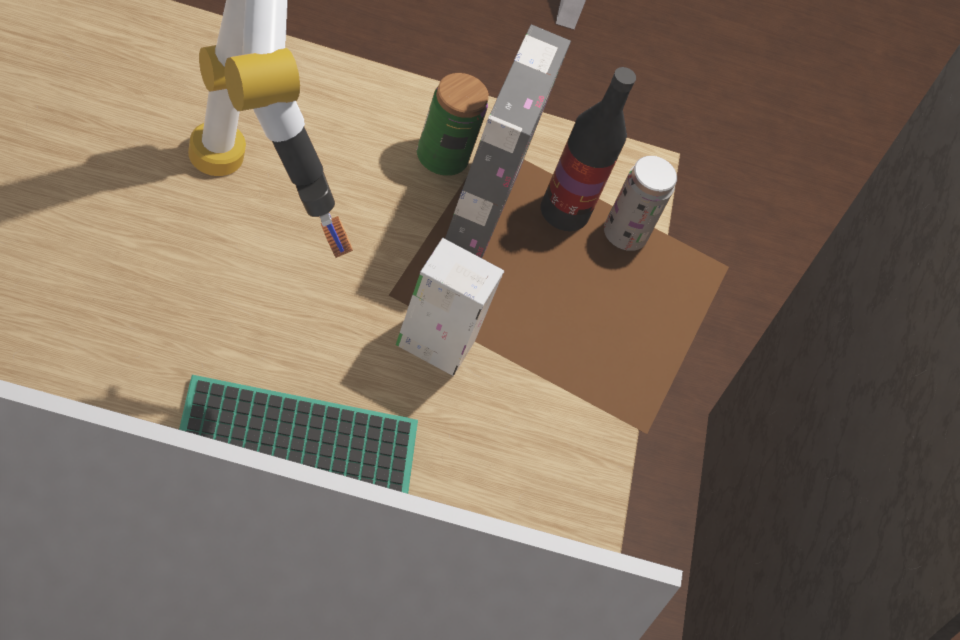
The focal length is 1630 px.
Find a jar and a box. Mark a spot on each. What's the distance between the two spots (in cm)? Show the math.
Jar: at (452, 124), depth ≈ 231.2 cm
Box: at (448, 306), depth ≈ 211.3 cm
Difference across the image ≈ 25.9 cm
Depth difference = 231.2 − 211.3 = 19.9 cm
Total distance = √(difference across the image² + depth difference²) = √(25.9² + 19.9²) = 32.7 cm
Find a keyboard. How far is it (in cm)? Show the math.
Location: (304, 430)
Opposite edges: (184, 406), (412, 456)
Size in the image = √((412 − 184)² + (456 − 406)²) = 233 px
Real size ≈ 30.0 cm
Distance = focal length × real size / size in the image = 1630 × 30.0 / 233 = 209.9 cm
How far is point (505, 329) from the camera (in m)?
2.28
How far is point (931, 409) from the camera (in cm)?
199.6
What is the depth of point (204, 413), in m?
2.09
